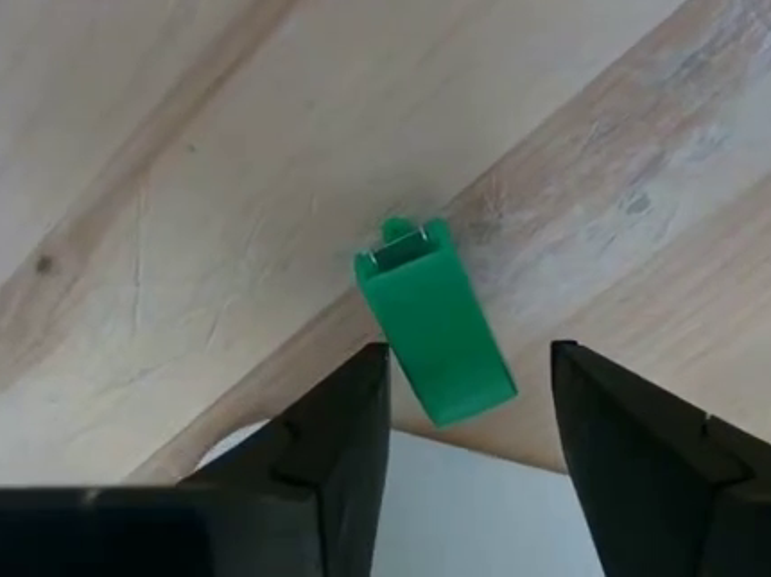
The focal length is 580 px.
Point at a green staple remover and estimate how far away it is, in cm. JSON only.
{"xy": [413, 275], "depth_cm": 10.1}
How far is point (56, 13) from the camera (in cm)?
7.5
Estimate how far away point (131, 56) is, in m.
0.080
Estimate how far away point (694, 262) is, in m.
0.131
